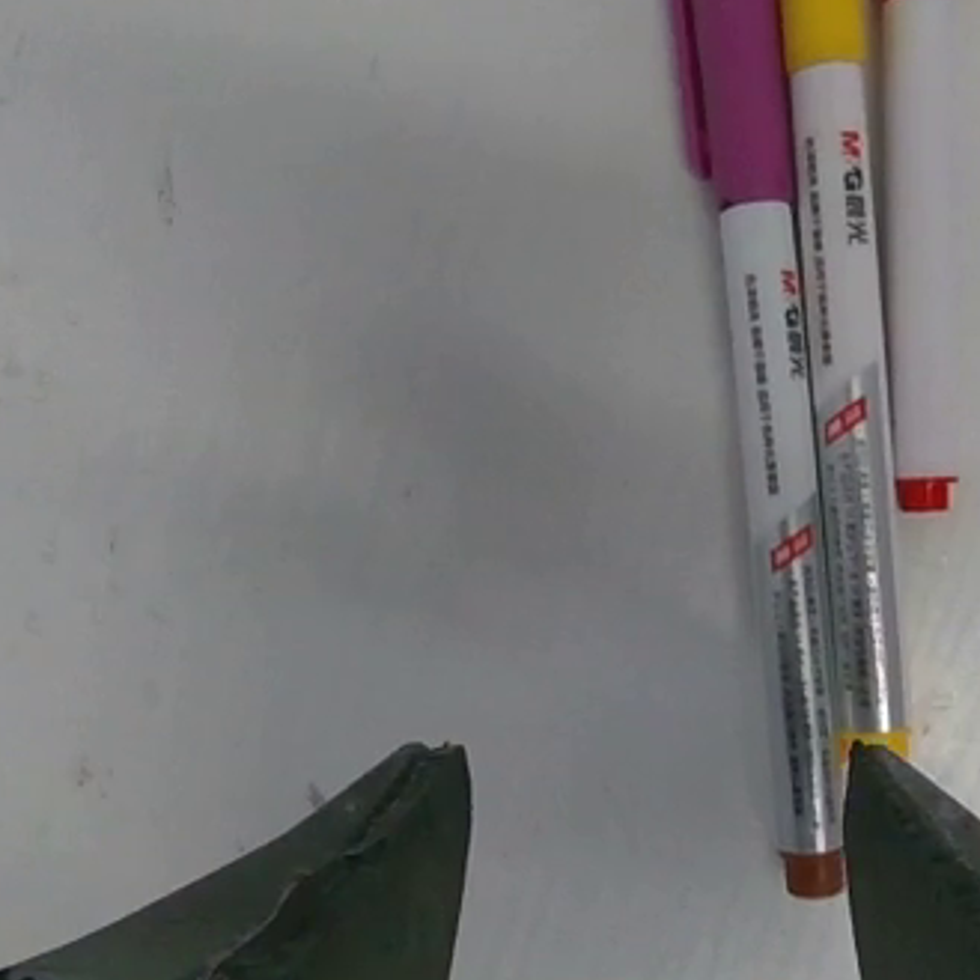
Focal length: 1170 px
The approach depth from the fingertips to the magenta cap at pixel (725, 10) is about 8.3 centimetres.
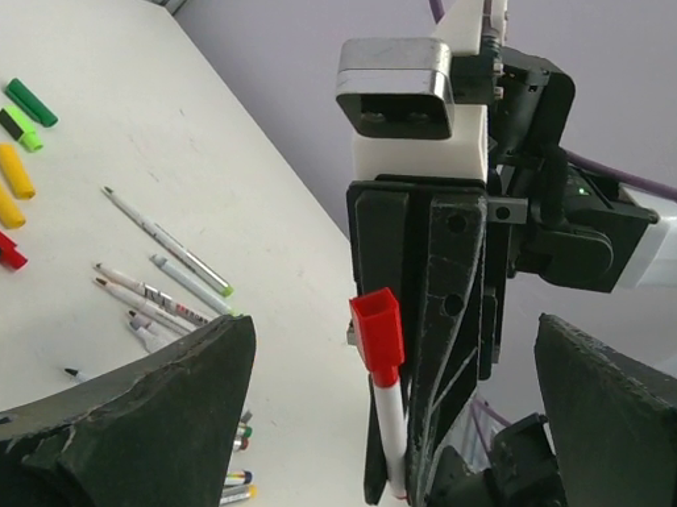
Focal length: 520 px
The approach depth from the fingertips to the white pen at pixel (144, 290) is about 14.7 centimetres.
